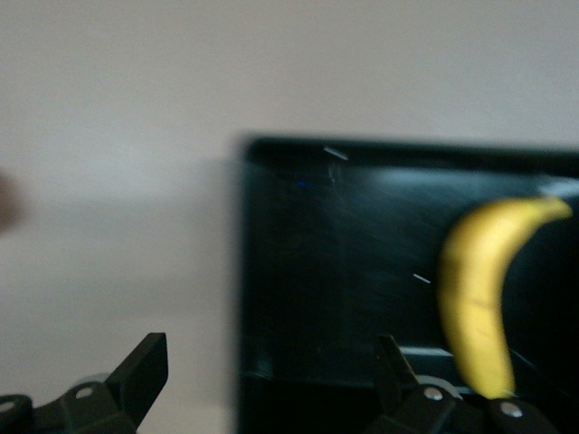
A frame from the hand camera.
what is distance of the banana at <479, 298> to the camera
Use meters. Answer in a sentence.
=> I'd estimate 0.290 m.
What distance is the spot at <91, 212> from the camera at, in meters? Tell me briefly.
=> Roughly 0.335 m.
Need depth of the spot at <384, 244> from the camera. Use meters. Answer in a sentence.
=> It's roughly 0.325 m from the lens.
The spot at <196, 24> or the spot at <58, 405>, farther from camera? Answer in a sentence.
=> The more distant is the spot at <196, 24>.
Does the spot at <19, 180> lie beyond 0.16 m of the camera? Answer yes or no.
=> yes
